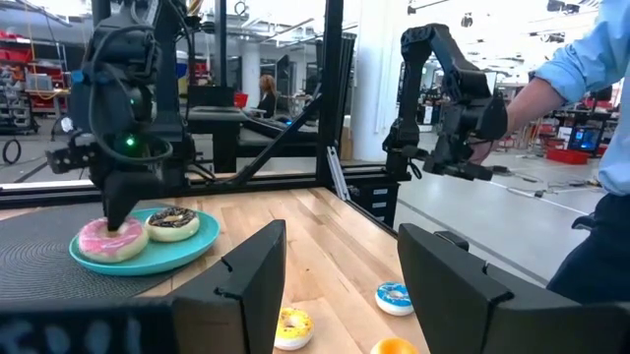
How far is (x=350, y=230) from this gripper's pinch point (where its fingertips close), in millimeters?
430

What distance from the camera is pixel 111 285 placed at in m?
0.358

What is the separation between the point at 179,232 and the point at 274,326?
0.411 m

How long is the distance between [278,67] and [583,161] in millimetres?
4289

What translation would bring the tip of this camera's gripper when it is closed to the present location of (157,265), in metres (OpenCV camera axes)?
(-0.199, 0.082, 0.264)

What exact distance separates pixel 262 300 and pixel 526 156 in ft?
17.999

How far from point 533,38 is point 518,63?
326 mm

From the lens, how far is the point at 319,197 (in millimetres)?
672

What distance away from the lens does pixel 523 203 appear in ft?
10.036

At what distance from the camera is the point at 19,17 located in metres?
3.142

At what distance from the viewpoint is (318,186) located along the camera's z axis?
2.458 feet

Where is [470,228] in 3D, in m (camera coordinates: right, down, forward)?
(1.179, 0.376, 2.461)

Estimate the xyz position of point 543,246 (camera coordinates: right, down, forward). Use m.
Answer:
(1.622, 0.476, 2.267)

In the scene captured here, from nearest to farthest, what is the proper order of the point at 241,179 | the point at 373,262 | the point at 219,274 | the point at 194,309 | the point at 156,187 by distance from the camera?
the point at 194,309
the point at 219,274
the point at 156,187
the point at 373,262
the point at 241,179

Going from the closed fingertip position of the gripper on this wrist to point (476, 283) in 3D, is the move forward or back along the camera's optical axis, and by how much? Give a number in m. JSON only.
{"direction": "back", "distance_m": 0.043}

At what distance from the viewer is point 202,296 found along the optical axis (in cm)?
5.8

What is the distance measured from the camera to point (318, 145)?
76.1 cm

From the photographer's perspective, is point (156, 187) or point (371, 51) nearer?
point (156, 187)

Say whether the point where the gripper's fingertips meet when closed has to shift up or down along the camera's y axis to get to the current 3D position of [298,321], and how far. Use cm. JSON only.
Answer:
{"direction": "down", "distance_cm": 11.8}

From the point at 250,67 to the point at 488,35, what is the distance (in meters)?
3.126

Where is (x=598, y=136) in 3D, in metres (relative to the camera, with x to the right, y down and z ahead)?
(3.750, -0.587, 4.209)

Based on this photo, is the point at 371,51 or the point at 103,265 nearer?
the point at 103,265

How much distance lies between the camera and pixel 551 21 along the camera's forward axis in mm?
4016

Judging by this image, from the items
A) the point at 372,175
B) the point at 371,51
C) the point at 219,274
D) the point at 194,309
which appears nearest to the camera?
the point at 194,309

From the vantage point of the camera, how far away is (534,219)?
2.693m

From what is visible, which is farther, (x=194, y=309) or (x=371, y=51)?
(x=371, y=51)

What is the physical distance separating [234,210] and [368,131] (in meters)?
3.158
